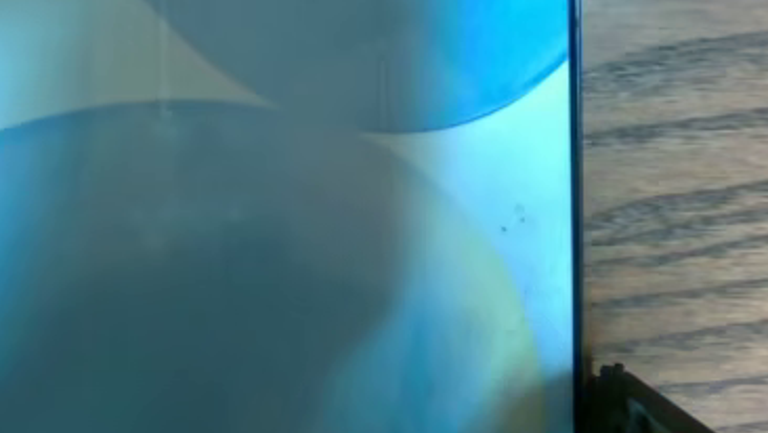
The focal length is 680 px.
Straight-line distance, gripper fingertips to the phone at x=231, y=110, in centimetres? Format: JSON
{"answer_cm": 4.8}
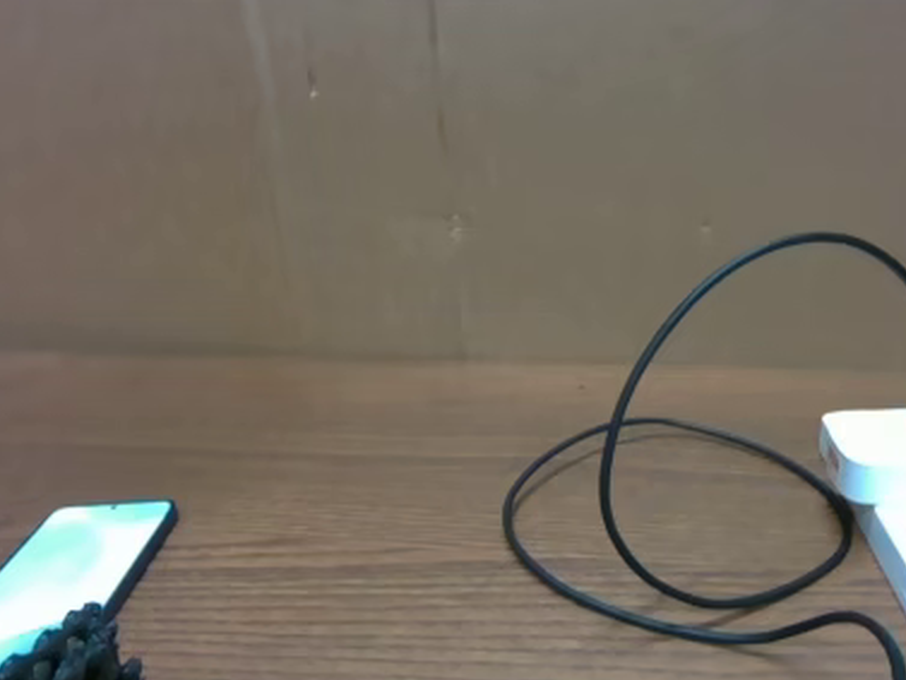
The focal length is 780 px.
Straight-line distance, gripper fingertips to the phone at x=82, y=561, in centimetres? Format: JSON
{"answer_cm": 40.2}
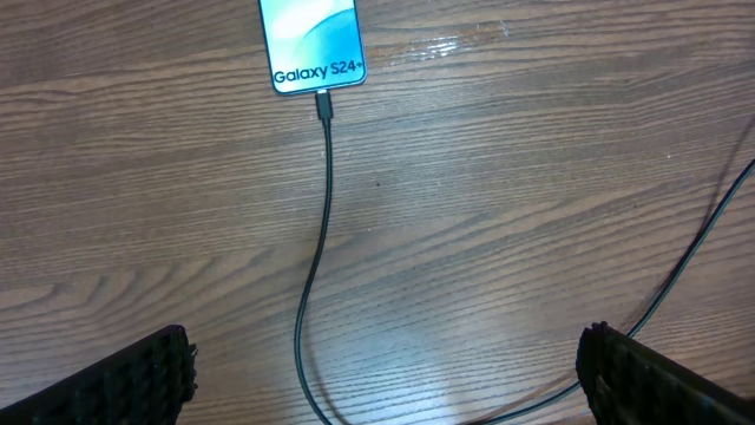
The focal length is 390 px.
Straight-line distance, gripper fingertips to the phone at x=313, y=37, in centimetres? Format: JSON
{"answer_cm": 26.9}
